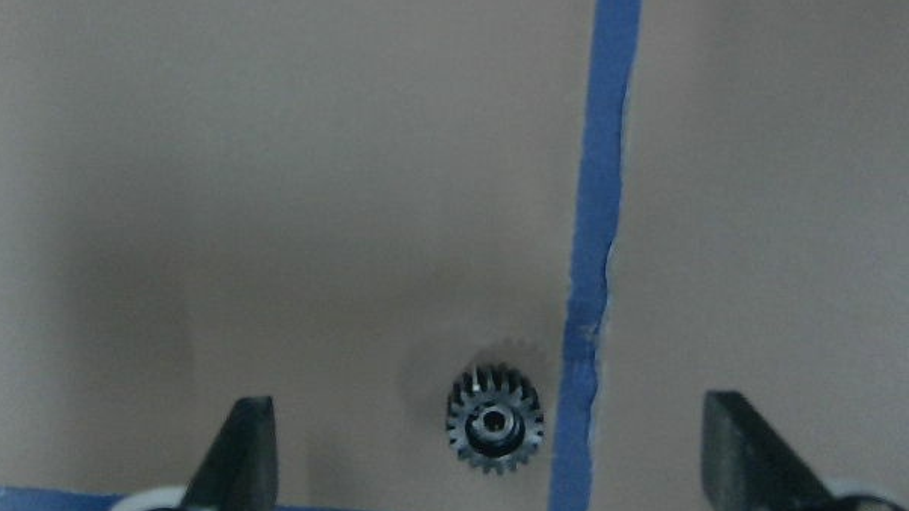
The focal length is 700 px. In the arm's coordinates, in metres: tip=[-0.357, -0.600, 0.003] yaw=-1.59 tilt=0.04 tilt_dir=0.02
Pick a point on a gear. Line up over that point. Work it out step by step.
Gear: at (494, 418)
Where the gripper would land: (483, 405)
Error right in the picture ~ 0.003 m
Error up in the picture ~ -0.003 m
Picture right, in the arm's axes = (cos(yaw), sin(yaw)) = (cos(-1.59), sin(-1.59)) = (-0.019, -1.000)
Picture up, in the arm's axes = (-sin(yaw), cos(yaw)) = (1.000, -0.019)
Move = error right * picture right + error up * picture up = 0.003 * (-0.019, -1.000) + (-0.003) * (1.000, -0.019) = (-0.003, -0.003) m
Target = tip + move = (-0.357, -0.600) + (-0.003, -0.003) = (-0.360, -0.603) m
Length of the move = sqrt((-0.003)**2 + (-0.003)**2) = 0.004 m
Already lined up (within 0.02 m)? 0.004 < 0.02, so yes
